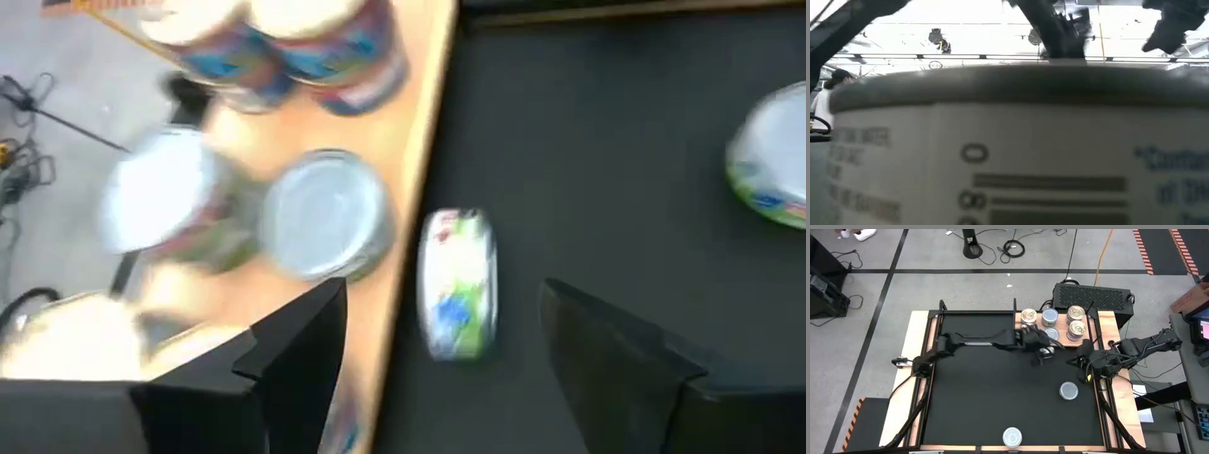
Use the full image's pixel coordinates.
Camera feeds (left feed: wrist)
Only counting the approach direction, the tin seen at [456, 300] is forward of the fingertip plane by 87 mm.
Taken left-right from the claw, the tin seen at [456, 300] is located 15 mm right.
